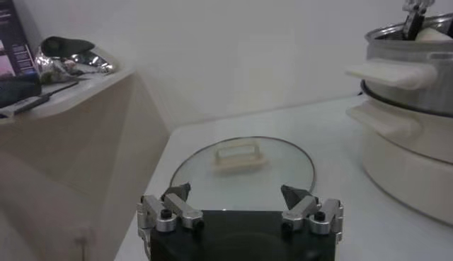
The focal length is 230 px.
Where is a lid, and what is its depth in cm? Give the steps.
Pixel: (236, 173)
Opposite edges: (175, 173), (314, 173)
Apparent size = 314 - 175 = 139 px
Physical size ≈ 28.2 cm
Distance = focal length · physical size / apparent size = 230 · 28.2 / 139 = 46.7 cm
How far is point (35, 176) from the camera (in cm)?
80.7
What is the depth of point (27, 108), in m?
0.357
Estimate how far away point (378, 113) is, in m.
0.298
